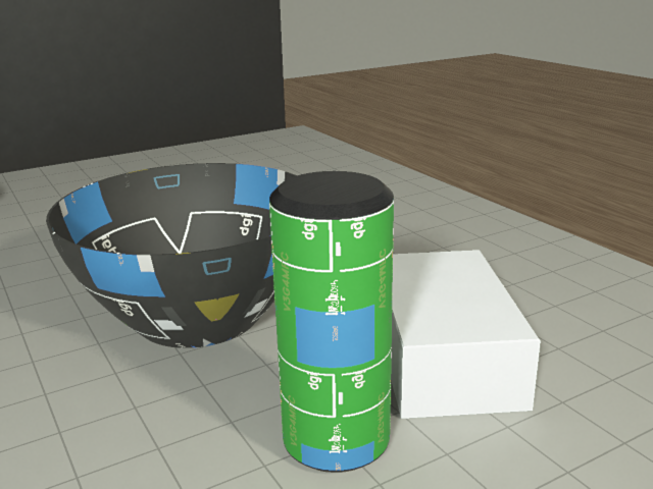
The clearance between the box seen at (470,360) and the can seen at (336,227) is 1.1cm.
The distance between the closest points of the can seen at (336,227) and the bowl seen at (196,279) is 5.1cm.
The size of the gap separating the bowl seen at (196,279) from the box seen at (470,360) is 4.2cm.
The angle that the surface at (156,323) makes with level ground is 57°.
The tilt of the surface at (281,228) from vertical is 0°.
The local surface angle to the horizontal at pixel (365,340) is 90°.
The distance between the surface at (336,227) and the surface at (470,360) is 12.2cm.
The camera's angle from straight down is 67°.
